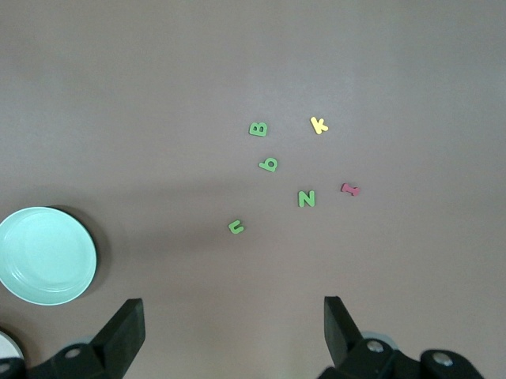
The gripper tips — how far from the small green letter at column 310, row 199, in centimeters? about 44.6 cm
